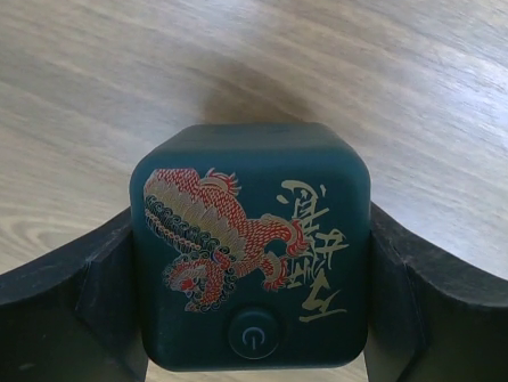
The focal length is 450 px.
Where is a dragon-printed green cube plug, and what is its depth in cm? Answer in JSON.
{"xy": [252, 212], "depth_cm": 9.8}
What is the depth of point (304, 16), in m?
0.156
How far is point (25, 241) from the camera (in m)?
0.193
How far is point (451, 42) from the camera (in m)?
0.158
